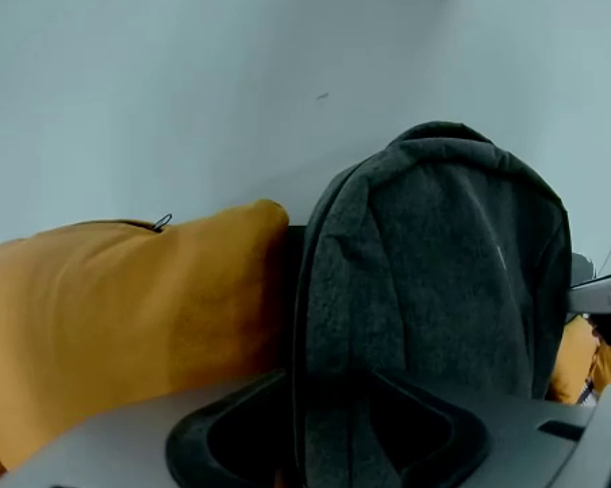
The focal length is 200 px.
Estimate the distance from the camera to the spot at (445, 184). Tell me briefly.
109 millimeters.

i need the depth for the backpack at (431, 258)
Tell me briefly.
Close to 105 millimeters.

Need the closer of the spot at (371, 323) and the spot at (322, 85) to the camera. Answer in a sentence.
The spot at (371, 323) is nearer.

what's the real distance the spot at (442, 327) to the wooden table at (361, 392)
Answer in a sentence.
No wooden table in view, so I can't say.

